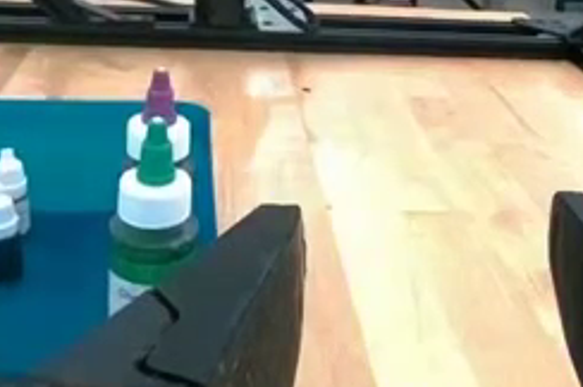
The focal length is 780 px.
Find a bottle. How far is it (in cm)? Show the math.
Pixel: (151, 228)
Edges: (115, 217), (192, 217)
Size in the image = 192 - 115 = 77 px
Physical size ~ 2.9 cm
Depth = focal length * physical size / size in the image = 780 * 2.9 / 77 = 29.4 cm
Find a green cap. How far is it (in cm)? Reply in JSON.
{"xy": [156, 158], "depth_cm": 29.3}
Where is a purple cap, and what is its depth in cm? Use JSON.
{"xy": [163, 96], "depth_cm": 33.9}
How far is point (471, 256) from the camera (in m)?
0.447
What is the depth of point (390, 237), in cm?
46.0
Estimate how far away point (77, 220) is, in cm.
44.6
